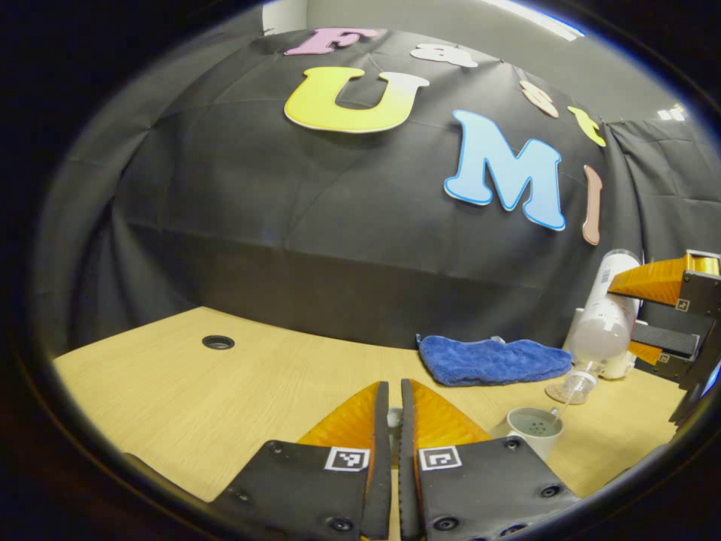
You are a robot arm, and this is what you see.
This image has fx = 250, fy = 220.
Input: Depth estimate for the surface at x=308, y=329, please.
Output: Around 482 mm.
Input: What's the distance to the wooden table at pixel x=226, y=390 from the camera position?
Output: Around 212 mm.
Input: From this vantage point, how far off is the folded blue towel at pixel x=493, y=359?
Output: Around 382 mm.
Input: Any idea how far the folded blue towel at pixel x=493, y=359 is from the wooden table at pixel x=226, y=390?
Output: Around 450 mm.
